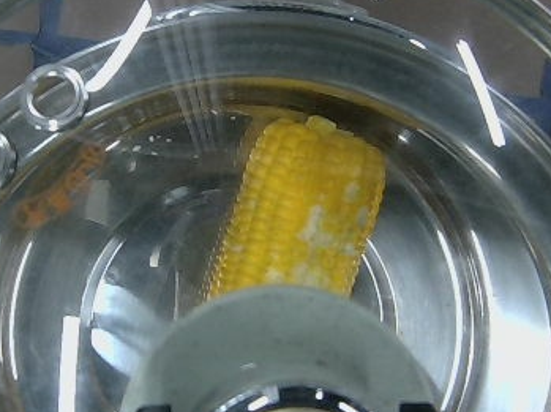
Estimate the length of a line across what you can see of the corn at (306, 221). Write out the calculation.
Real size ≈ 5.0 cm
Endpoints: (235, 198), (366, 242)
Apparent size = √((366 - 235)² + (242 - 198)²) = 138 px
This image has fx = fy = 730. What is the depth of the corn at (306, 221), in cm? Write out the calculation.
Distance = focal length · real size / apparent size = 730 · 5.0 / 138 = 26.4 cm
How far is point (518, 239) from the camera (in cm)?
22.4
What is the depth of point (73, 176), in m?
0.225
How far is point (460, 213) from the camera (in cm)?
25.5
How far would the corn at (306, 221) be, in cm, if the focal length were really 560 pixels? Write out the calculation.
Distance = focal length · real size / apparent size = 560 · 5.0 / 138 = 20.3 cm
